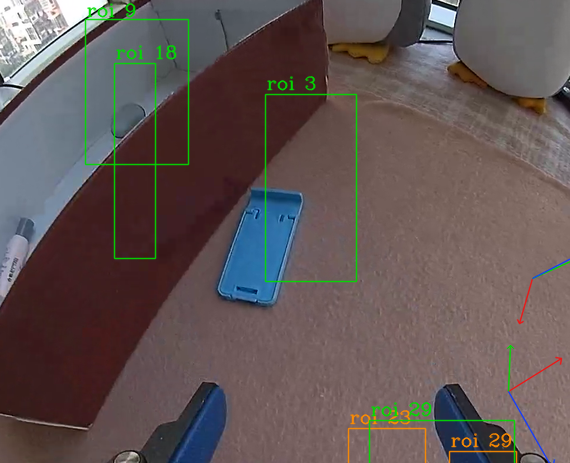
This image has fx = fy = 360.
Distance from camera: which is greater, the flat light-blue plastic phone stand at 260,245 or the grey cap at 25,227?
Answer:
The grey cap.
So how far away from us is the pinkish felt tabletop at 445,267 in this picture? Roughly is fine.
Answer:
Approximately 21 centimetres.
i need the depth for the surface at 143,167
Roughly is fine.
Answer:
Approximately 16 centimetres.
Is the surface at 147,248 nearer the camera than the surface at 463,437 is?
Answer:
No.
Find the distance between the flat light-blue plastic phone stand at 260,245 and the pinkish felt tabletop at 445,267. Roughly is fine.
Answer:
Approximately 12 centimetres.
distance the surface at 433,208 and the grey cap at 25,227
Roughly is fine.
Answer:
Approximately 33 centimetres.
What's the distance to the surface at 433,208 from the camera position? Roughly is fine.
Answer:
Approximately 23 centimetres.
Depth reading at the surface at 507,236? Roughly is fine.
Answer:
Approximately 21 centimetres.
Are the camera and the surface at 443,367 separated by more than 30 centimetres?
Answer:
No.
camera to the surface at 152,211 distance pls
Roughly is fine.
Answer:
Approximately 18 centimetres.
